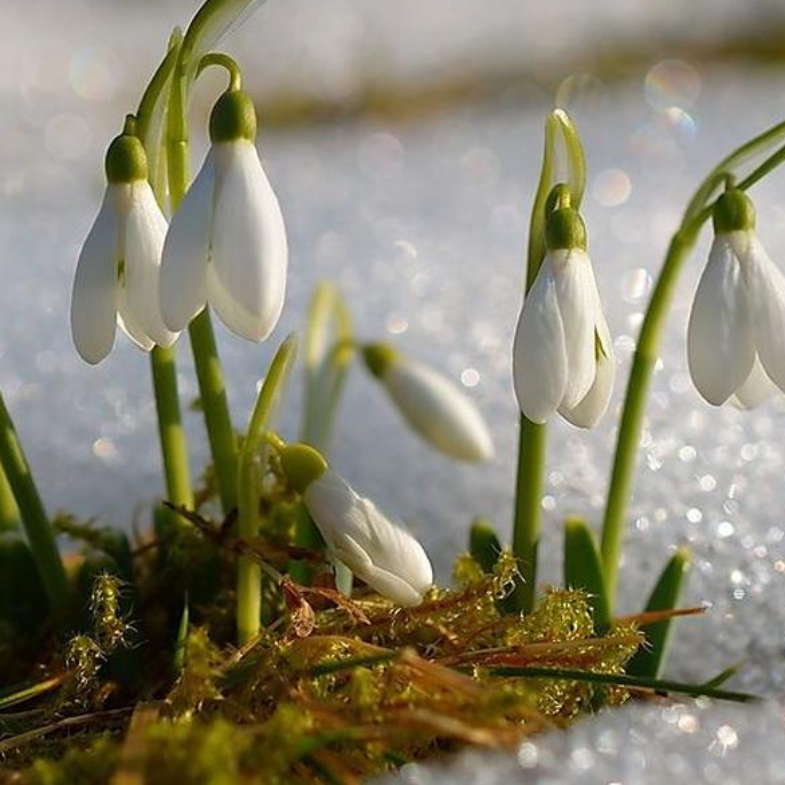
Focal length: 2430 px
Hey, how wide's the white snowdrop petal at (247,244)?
9 mm

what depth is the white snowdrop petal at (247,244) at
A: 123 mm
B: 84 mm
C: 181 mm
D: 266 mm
D

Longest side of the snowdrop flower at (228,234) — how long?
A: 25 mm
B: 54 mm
A

